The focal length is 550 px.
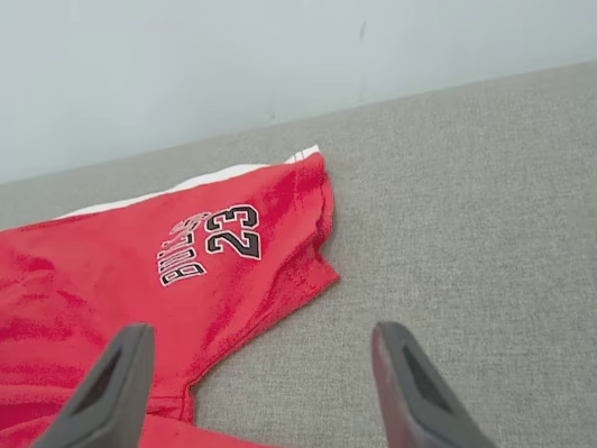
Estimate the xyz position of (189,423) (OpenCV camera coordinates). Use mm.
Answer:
(-45, 82, 217)

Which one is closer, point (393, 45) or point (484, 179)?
point (484, 179)

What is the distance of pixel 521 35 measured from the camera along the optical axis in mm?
529

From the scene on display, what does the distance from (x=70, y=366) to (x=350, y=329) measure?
0.461ft

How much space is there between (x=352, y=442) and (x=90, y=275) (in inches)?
6.80

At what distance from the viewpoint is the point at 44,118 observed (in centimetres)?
67.5

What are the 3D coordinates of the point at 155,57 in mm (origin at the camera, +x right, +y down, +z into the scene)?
(-153, -176, 602)

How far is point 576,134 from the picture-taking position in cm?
31.0

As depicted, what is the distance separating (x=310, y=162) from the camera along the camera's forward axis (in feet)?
1.10

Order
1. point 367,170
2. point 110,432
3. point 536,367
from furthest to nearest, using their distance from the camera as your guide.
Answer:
point 367,170 > point 536,367 > point 110,432

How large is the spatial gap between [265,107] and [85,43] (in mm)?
205

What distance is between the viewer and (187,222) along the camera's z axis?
1.047 ft

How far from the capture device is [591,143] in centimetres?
30.0

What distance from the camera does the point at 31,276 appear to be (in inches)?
12.46

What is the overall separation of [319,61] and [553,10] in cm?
21.7

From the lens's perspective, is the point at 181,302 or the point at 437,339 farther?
the point at 181,302

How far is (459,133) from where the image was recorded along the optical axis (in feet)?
1.14

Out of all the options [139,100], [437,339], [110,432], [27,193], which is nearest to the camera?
[110,432]

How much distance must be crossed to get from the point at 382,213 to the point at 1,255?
24.0 centimetres

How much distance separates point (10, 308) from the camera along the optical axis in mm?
295

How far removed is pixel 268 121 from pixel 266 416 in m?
0.45

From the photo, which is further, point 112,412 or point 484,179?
point 484,179

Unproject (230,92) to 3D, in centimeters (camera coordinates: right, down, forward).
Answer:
(-7.4, -14.2, 61.4)
